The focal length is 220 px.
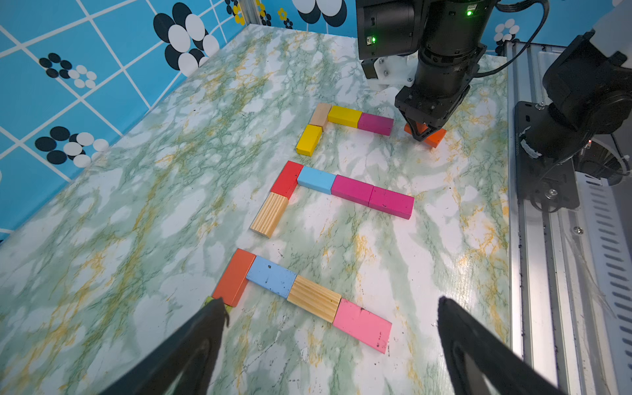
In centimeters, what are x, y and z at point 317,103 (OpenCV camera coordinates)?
(-1.9, -16.1, 46.8)

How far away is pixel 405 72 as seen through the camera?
309 millimetres

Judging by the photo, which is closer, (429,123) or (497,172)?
(429,123)

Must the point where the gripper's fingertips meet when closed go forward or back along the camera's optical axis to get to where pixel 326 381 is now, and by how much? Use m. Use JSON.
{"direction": "forward", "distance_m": 0.137}

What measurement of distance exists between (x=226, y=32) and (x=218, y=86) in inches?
9.97

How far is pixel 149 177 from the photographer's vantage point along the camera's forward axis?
0.397m

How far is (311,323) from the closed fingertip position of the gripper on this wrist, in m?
0.196

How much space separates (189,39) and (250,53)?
6.11 inches

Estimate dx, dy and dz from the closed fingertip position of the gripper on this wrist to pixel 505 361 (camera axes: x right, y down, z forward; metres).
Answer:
(0.050, -0.003, -0.033)

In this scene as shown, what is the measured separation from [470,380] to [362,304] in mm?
202

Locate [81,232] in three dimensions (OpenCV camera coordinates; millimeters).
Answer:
(-386, 70, 349)

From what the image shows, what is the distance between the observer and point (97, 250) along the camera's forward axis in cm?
33.1

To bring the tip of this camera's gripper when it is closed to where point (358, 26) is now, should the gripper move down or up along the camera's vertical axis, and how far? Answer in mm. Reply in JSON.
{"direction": "up", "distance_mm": 194}

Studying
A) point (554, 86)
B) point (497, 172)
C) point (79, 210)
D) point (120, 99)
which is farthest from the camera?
point (120, 99)

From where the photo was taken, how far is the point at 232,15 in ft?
2.219

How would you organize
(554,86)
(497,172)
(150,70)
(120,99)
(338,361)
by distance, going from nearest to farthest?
(338,361)
(554,86)
(497,172)
(120,99)
(150,70)

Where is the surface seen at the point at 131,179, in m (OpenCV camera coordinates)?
(-0.351, -0.009, 0.398)

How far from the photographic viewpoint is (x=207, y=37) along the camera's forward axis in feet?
2.026

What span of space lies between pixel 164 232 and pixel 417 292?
1.206 feet

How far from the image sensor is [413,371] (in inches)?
9.11

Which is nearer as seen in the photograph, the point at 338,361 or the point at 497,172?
the point at 338,361

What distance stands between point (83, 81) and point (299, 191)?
459 millimetres

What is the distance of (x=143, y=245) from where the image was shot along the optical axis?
0.330m

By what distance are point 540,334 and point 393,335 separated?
0.512 ft

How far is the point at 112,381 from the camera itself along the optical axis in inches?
9.77

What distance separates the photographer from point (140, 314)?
0.281 metres

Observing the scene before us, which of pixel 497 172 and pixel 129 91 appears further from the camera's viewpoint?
pixel 129 91
